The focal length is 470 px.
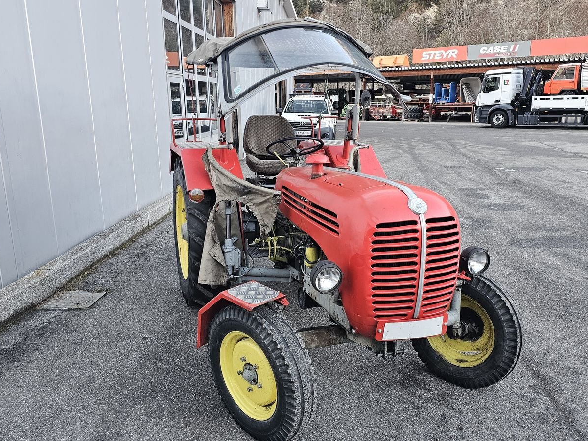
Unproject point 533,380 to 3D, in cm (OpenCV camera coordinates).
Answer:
(135, 90, 259)

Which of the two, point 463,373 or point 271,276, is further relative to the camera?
point 271,276

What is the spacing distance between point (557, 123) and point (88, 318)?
22454mm

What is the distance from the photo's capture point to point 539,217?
6179 millimetres

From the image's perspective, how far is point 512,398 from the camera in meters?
2.44

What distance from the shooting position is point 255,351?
215 centimetres

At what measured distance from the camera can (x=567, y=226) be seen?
5.72m

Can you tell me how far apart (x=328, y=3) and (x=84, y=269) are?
66850 mm

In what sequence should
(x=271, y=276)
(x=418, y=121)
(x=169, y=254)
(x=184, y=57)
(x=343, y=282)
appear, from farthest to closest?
(x=418, y=121)
(x=184, y=57)
(x=169, y=254)
(x=271, y=276)
(x=343, y=282)

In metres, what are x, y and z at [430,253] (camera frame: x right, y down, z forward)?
(0.60, 0.15, 2.05)

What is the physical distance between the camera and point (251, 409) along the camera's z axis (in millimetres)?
2232

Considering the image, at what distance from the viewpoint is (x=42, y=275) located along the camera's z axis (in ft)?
12.5

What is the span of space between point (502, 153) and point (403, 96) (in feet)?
33.5

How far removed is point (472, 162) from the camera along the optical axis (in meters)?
11.2

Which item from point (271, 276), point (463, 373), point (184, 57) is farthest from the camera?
point (184, 57)

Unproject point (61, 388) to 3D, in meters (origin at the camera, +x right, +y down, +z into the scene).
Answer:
(-1.28, 0.92, 2.65)

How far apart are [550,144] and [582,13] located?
38.1 m

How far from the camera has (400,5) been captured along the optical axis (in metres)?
58.8

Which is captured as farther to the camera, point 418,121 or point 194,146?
point 418,121

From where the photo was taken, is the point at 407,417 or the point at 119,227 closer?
the point at 407,417

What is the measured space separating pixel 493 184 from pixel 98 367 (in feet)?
24.8

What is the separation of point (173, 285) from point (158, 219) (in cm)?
253

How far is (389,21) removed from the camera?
56053mm
